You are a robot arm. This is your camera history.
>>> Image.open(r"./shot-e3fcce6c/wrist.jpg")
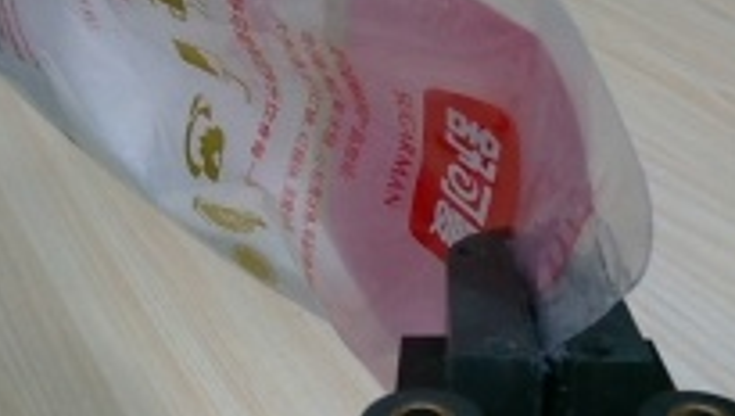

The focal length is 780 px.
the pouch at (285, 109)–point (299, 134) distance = 5 millimeters
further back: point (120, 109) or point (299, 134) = point (120, 109)
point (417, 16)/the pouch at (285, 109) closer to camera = point (417, 16)
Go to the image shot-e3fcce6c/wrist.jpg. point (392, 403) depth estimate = 73 millimeters
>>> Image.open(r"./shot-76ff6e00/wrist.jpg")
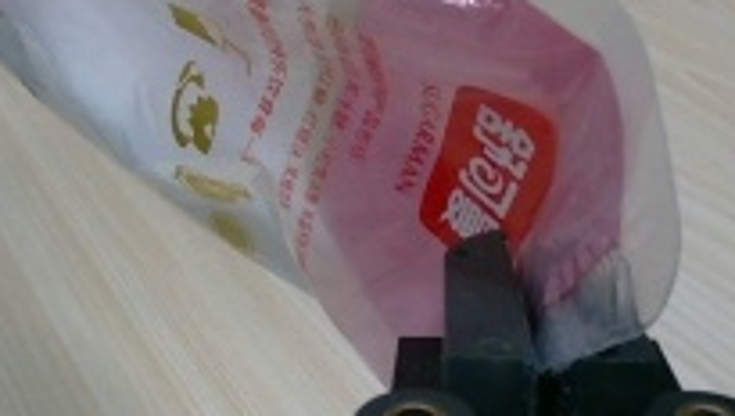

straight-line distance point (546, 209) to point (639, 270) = 21 millimeters
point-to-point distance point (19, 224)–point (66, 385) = 104 millimeters
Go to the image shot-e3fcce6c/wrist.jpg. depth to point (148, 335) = 346 millimeters
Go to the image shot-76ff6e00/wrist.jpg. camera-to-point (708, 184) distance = 343 millimeters
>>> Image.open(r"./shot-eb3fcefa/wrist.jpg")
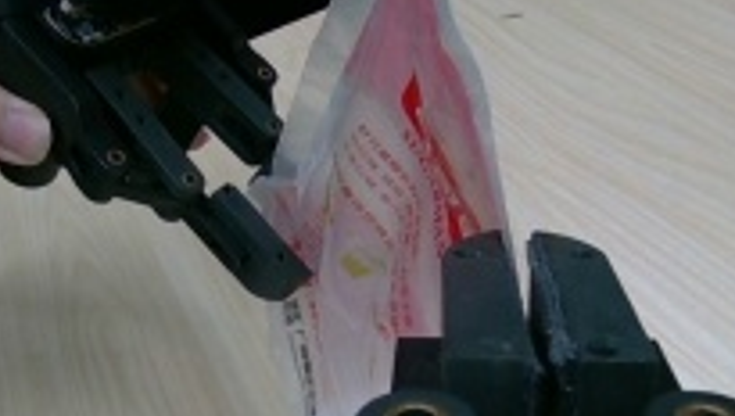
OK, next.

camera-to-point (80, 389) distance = 358 millimeters
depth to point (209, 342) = 362 millimeters
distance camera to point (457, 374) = 75 millimeters
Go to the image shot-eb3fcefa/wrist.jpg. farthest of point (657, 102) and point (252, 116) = point (657, 102)
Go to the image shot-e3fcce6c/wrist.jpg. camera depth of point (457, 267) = 98 millimeters
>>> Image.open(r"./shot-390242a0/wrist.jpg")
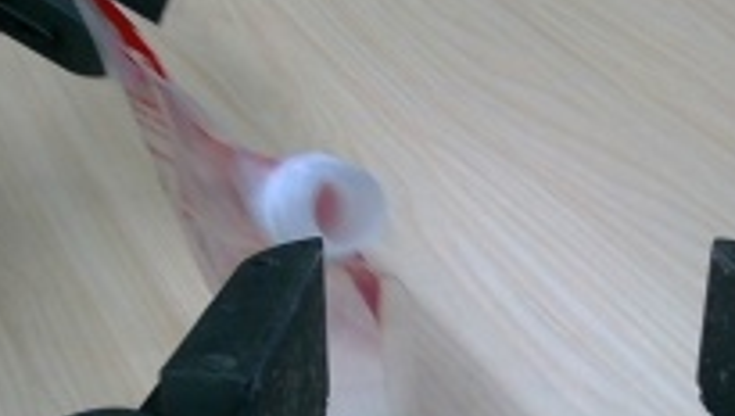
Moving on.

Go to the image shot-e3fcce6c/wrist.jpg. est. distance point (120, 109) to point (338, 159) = 59 millimeters
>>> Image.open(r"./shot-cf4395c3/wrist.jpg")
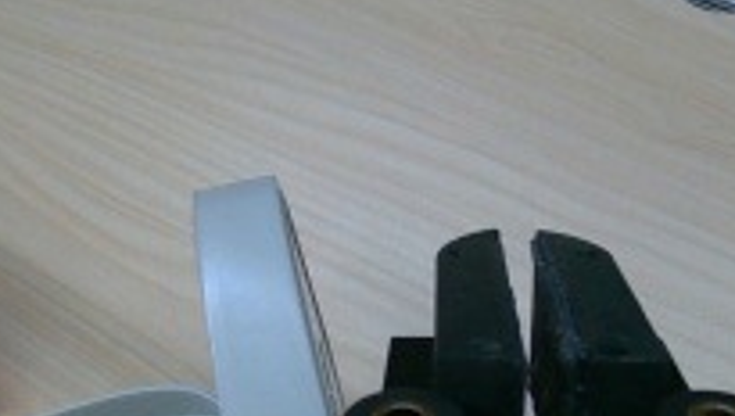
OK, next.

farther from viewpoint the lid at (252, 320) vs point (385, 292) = point (385, 292)
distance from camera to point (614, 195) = 305 millimeters
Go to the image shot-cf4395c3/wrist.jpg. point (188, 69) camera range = 377 millimeters
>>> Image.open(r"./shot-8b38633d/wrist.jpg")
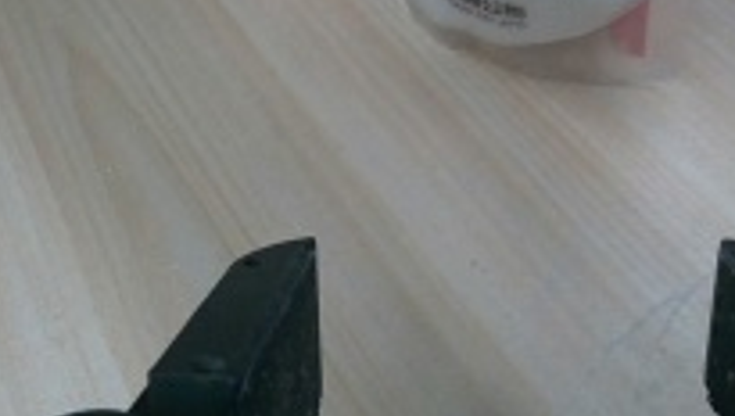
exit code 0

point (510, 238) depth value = 162 millimeters
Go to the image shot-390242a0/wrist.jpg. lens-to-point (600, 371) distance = 325 millimeters
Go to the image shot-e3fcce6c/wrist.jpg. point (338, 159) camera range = 133 millimeters
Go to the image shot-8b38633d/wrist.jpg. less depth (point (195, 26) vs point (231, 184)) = point (231, 184)
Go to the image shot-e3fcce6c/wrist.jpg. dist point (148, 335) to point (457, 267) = 274 millimeters
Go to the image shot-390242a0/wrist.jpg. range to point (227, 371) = 69 millimeters
